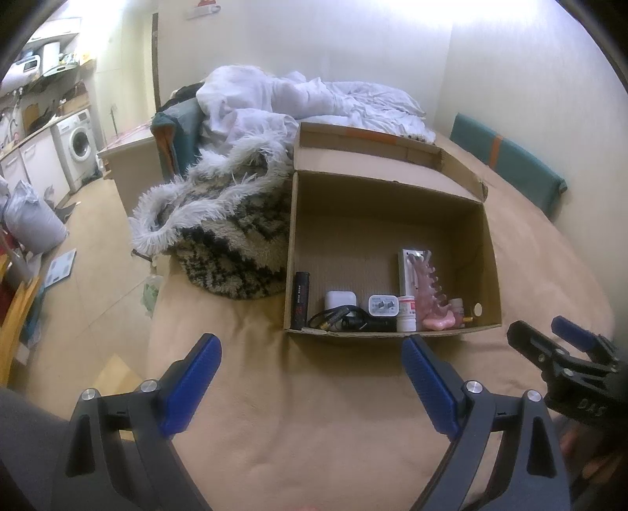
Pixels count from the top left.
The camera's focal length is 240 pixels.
Point to a tan bed. If it isn't there, say "None". (314,413)
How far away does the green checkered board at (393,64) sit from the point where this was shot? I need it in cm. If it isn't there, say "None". None
